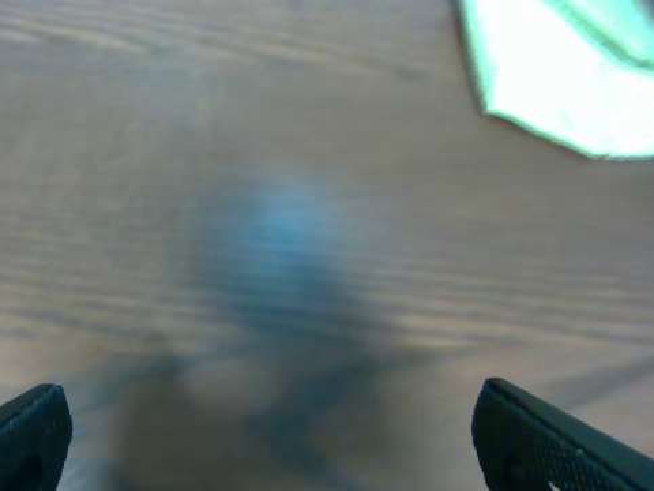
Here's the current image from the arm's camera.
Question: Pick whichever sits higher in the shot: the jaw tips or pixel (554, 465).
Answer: In the shot, the jaw tips appear higher than pixel (554, 465).

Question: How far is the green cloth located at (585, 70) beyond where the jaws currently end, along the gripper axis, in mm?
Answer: About 252 millimetres along the axis.

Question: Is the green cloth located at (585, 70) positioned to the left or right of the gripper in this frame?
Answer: Right, I think.

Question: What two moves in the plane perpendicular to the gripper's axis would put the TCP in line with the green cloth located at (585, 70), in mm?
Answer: It's 220 millimetres right and 48 millimetres up in the gripper's frame.

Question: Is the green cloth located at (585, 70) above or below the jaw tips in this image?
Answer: In the image, the green cloth located at (585, 70) is above the jaw tips.

